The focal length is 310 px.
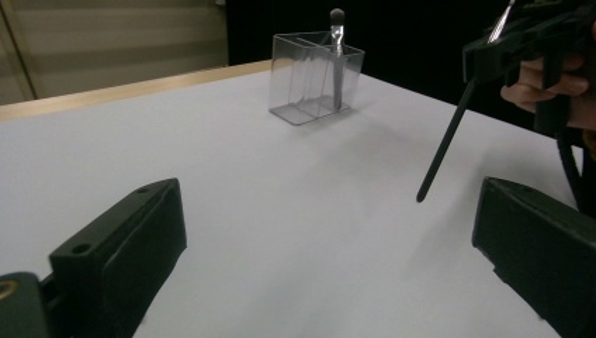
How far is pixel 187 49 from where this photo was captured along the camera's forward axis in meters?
1.609

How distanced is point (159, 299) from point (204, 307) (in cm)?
2.8

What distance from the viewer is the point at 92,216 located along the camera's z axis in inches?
9.06

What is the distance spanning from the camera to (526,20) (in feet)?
0.782

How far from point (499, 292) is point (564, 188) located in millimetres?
224

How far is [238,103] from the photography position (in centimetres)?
43.2

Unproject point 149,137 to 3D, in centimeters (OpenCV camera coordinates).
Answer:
(-16.1, -3.4, 33.1)

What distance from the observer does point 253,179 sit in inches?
11.56

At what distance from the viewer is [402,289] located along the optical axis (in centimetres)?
21.3

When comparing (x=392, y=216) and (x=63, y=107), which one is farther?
(x=63, y=107)

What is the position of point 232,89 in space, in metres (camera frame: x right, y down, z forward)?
(-0.100, -0.122, 0.470)

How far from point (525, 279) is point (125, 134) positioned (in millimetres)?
356

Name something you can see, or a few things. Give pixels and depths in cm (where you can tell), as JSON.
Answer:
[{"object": "held brush", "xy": [442, 151]}, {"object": "holder", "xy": [316, 78], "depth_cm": 37.8}]

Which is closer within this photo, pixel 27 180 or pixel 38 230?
pixel 38 230

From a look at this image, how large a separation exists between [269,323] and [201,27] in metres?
1.735

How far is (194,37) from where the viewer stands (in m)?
1.610

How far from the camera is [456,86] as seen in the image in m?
0.821

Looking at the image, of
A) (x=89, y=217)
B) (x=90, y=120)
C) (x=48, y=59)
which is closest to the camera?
(x=89, y=217)
